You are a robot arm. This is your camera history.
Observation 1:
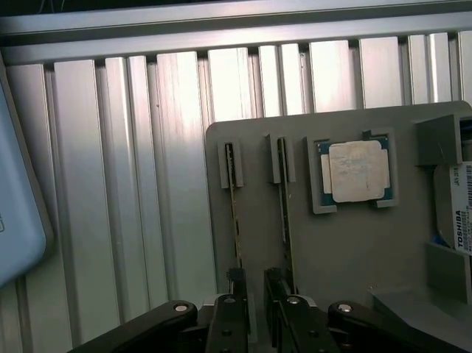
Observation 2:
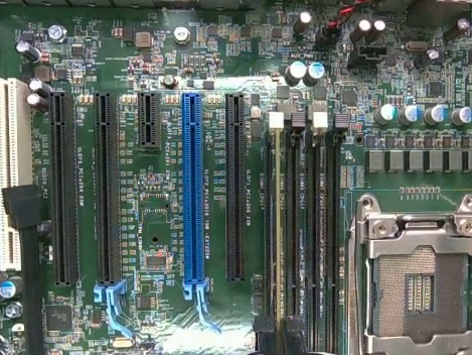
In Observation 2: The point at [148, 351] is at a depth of 19.5 centimetres.
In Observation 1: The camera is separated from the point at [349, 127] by 22.1 centimetres.
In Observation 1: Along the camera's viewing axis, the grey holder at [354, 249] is 22.3 centimetres out.
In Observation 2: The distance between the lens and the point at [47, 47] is 19.6 centimetres.
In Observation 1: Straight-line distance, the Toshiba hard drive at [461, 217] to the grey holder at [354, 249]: 7.3 centimetres.
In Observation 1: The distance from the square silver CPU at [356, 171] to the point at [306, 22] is 12.4 centimetres.
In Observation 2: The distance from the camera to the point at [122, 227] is 19.6 centimetres.
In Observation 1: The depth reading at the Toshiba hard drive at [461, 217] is 19.3 centimetres.
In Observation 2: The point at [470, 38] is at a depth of 20.2 centimetres.
